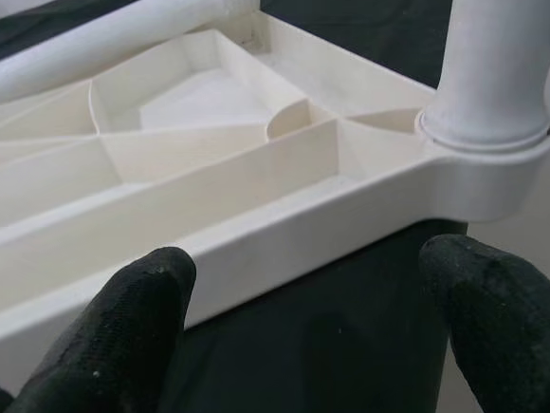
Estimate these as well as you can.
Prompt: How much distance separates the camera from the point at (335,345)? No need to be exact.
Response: 15 cm.

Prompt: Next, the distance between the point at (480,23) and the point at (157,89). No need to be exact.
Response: 25 cm.

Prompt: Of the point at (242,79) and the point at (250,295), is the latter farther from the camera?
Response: Nope.

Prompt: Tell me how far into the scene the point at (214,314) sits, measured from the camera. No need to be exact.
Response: 16 cm.

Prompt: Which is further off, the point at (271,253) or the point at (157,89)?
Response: The point at (157,89).

